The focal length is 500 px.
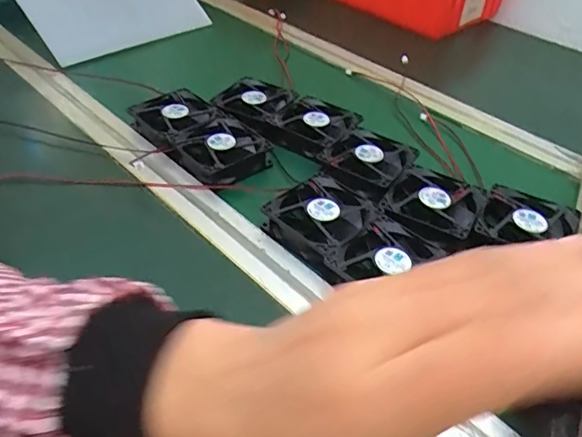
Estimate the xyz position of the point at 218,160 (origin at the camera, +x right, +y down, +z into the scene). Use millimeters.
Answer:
(-72, -58, 497)

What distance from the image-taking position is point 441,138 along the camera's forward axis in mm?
569

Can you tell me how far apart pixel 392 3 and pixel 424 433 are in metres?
0.815

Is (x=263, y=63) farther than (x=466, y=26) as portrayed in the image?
Yes

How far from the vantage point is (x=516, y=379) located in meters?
0.112

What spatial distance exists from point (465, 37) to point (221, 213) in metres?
0.546

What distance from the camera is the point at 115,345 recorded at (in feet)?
0.685

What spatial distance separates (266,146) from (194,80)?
0.558 metres

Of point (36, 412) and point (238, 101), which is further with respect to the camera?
point (238, 101)

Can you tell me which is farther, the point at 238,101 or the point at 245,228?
the point at 238,101

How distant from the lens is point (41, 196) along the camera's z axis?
488 mm

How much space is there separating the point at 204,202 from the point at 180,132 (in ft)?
0.329

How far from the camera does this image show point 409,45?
30.33 inches

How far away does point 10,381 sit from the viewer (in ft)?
0.701

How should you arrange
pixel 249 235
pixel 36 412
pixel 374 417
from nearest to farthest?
1. pixel 374 417
2. pixel 36 412
3. pixel 249 235

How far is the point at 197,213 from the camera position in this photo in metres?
0.458

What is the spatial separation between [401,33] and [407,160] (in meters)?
0.345

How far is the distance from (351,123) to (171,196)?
0.697 feet

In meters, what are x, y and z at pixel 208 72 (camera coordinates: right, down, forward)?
(-0.166, -0.295, 0.999)

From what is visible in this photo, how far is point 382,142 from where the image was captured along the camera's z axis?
527 mm

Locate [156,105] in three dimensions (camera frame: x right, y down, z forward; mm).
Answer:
(-154, -130, 566)

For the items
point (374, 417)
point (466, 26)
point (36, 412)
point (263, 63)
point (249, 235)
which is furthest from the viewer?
point (263, 63)

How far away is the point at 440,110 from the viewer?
62.4 cm
